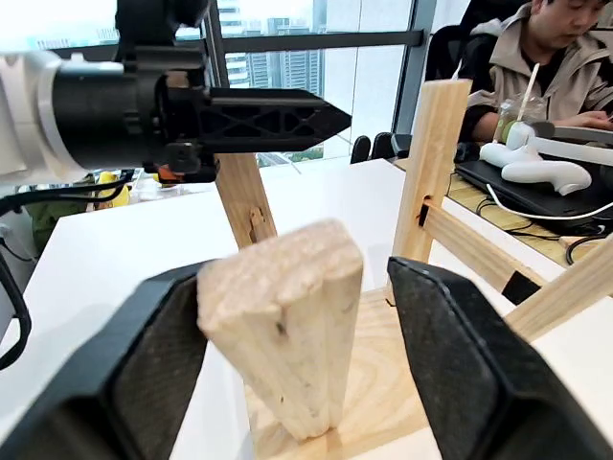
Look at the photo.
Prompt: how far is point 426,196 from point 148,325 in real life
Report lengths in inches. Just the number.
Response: 9.8

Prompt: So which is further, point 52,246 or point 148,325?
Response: point 52,246

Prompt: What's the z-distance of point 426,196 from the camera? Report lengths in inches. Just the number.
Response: 10.2

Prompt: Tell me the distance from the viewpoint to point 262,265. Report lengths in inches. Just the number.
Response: 3.2

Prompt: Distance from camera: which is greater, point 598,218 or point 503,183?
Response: point 503,183

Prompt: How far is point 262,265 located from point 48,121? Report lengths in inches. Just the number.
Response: 4.9

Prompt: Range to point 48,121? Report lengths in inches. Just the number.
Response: 5.0

